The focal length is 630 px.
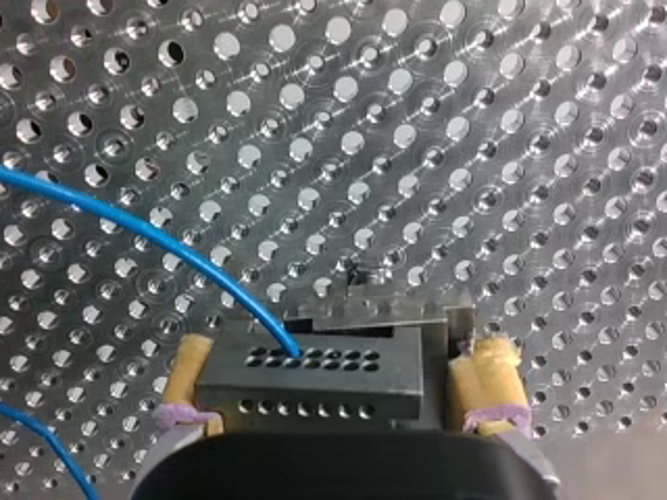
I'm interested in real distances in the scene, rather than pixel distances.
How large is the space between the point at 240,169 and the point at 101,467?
167 mm

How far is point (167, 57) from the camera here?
23.2cm

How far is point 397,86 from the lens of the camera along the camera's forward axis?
9.23 inches

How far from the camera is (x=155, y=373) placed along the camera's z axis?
28.2 cm

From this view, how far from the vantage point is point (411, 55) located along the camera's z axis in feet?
0.755

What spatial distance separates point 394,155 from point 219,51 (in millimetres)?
75

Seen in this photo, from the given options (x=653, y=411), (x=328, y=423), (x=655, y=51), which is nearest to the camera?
(x=328, y=423)

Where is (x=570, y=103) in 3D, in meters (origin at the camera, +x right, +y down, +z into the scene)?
(0.088, -0.055, 0.237)

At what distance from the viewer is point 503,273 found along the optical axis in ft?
0.872

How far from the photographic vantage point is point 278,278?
0.265 m

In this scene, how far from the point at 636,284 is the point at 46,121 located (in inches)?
9.72

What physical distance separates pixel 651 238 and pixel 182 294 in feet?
0.648

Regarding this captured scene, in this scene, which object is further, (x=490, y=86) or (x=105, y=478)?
(x=105, y=478)

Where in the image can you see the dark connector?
(311, 361)

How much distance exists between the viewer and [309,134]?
0.241m

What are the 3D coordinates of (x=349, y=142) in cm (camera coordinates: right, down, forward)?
(0.6, -4.1, 24.3)

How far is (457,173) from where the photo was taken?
24.8 cm

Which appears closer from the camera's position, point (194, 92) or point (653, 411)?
point (194, 92)
